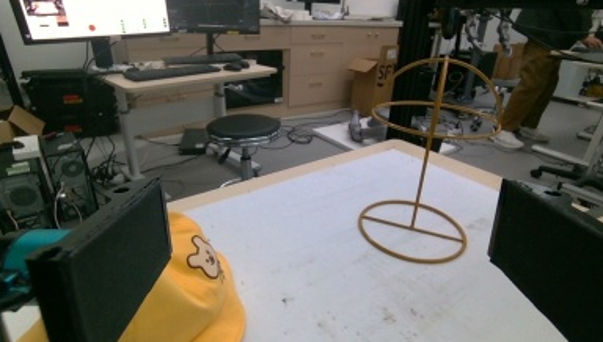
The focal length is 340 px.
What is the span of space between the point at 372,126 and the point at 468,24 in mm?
1814

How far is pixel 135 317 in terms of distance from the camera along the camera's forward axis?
257mm

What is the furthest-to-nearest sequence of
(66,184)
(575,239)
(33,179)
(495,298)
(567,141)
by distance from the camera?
(567,141), (66,184), (33,179), (495,298), (575,239)

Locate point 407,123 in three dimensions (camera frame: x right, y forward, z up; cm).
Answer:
(49.4, 160.1, 22.3)

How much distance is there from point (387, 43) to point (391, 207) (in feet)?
10.664

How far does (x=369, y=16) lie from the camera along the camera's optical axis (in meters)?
3.660

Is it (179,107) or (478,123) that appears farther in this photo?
(478,123)

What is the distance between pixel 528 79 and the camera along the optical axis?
8.406 ft

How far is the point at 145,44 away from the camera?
227.8 cm

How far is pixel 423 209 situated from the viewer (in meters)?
0.584

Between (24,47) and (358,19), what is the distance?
2768mm

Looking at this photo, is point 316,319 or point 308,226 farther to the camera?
point 308,226

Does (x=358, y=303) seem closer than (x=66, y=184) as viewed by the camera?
Yes

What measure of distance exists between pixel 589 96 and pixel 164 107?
511.4 centimetres

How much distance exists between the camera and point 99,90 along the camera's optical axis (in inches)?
95.63

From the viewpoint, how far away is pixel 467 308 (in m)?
0.390

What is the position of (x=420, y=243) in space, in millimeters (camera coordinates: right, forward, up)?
(172, 496, -106)

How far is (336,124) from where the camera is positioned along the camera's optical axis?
2944 millimetres

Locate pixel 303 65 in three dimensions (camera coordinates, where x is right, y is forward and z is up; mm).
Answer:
(20, 3054, 948)

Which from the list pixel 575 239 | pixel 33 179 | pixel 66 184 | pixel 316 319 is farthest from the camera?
pixel 66 184

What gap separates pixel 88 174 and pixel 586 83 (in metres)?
5.562

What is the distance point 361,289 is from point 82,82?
8.623ft

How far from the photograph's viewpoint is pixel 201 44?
2424mm
